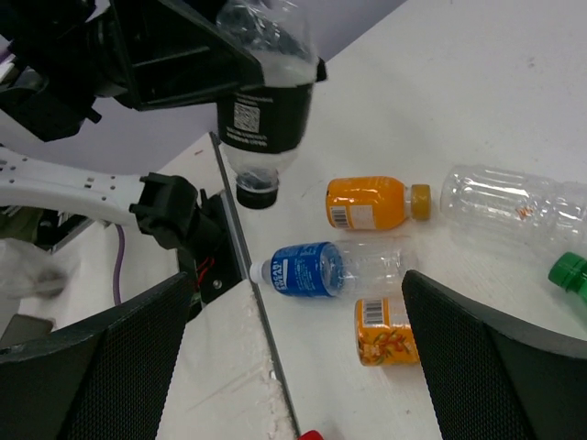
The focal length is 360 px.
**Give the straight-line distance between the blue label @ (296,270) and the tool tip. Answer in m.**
0.258

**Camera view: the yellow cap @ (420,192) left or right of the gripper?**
right

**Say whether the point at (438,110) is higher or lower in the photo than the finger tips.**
higher

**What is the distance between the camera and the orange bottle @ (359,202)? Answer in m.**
0.408

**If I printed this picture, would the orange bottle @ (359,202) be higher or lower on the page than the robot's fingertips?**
higher

